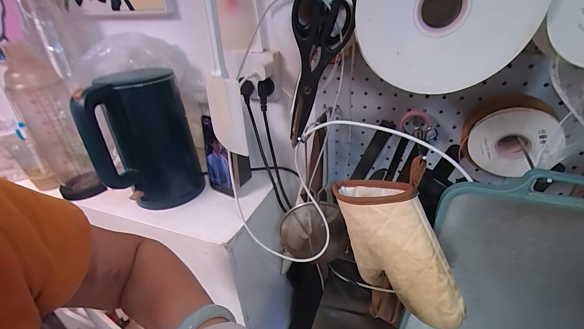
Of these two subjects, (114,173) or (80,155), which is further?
(80,155)

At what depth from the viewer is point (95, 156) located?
0.446m

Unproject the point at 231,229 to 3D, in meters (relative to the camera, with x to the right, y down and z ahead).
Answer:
(-0.103, 0.112, 0.481)

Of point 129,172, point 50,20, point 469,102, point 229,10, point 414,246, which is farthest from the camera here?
point 50,20

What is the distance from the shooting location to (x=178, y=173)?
55.8cm

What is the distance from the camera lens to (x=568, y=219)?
30.0 cm

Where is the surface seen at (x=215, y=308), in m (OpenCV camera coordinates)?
(-0.066, 0.124, 0.240)

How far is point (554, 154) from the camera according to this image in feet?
1.023

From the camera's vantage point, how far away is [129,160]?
50.4cm

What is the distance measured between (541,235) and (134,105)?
23.40 inches

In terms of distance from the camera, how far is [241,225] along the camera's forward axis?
49.0cm

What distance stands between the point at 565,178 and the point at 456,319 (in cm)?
20.3

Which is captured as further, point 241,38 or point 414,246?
point 241,38

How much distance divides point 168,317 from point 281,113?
44.6 cm

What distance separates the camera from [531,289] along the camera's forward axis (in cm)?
36.9

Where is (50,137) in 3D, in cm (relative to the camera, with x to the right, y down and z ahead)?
(-46.7, -5.2, 54.3)

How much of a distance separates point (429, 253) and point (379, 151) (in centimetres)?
23.9

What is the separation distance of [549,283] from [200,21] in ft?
2.294

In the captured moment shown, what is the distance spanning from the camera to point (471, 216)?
1.115 feet

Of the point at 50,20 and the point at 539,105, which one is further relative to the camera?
the point at 50,20

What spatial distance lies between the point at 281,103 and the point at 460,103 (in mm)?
323

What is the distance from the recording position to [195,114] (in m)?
0.643

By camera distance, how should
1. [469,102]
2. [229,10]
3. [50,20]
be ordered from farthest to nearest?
[50,20] > [469,102] > [229,10]
